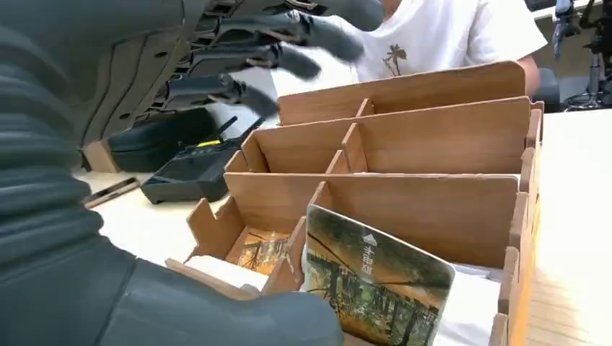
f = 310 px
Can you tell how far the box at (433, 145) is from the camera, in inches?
7.5 in

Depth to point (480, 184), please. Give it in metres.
0.141 m

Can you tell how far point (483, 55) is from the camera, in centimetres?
68.3 cm

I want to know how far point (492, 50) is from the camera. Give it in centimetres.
66.8 cm

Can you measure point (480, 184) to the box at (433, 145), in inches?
2.1 in

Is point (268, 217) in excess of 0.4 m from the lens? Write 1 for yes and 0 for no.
0

